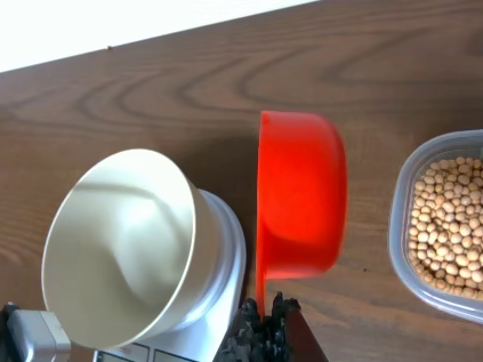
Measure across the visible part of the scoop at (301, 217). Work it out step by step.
Real size: about 4.6 cm
Edges: (300, 276), (303, 113)
Size in the image = sqrt((303 - 300)^2 + (276 - 113)^2) = 163 px
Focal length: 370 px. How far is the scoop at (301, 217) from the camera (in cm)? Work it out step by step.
Depth = focal length * real size / size in the image = 370 * 4.6 / 163 = 10.4 cm
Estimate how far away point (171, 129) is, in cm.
46.4
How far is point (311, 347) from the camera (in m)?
0.070
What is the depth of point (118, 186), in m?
0.354
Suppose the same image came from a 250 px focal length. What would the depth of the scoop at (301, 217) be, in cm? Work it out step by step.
Depth = focal length * real size / size in the image = 250 * 4.6 / 163 = 7.1 cm
